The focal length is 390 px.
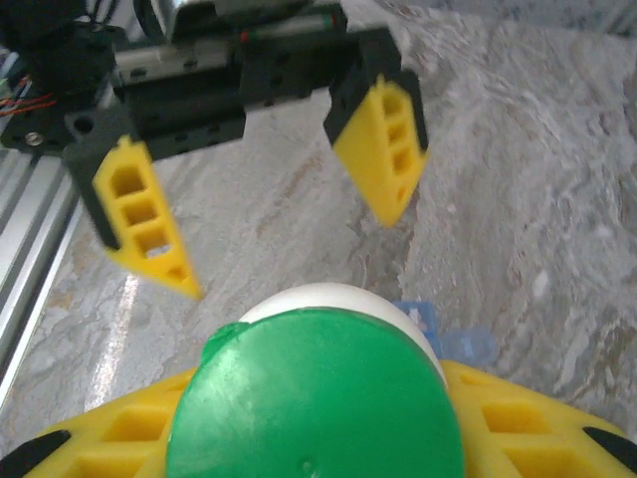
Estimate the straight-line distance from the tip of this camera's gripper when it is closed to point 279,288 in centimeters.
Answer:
26.1

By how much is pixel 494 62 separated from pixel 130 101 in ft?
1.747

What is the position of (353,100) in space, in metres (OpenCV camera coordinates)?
(0.016, -0.066, 0.183)

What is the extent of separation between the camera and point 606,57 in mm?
571

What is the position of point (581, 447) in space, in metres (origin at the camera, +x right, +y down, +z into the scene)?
(0.039, 0.031, 0.057)

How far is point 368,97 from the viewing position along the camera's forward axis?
0.560ft

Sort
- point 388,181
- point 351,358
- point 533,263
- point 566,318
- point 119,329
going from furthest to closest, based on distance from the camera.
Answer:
point 533,263, point 566,318, point 119,329, point 388,181, point 351,358

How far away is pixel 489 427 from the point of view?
2.76 inches

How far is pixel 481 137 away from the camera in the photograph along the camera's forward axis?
46.7 cm

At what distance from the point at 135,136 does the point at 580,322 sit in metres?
0.407

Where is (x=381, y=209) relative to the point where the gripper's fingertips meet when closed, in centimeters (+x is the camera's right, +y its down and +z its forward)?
(2.9, -5.0, 9.7)

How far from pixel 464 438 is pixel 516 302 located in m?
0.353

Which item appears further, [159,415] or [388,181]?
[388,181]

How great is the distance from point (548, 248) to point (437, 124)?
0.619 ft

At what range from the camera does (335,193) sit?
0.406m

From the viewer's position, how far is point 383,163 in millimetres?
176

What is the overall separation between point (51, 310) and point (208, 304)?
0.421 ft

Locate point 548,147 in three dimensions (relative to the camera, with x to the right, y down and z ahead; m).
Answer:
(0.280, -0.112, 0.472)

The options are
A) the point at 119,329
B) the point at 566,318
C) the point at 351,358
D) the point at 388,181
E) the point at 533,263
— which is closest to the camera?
the point at 351,358

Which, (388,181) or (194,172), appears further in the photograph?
(194,172)

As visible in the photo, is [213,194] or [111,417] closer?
[111,417]

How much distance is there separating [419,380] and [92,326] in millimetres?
338

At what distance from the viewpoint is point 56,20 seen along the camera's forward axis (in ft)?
1.138

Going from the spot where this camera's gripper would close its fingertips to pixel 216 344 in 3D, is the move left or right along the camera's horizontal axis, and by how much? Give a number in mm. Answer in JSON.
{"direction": "left", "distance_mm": 17}

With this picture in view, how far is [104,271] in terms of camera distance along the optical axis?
34.1cm

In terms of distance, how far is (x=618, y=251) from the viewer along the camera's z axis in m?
0.411

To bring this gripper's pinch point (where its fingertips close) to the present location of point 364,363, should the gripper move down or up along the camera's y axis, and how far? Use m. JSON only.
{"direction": "up", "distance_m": 0.018}
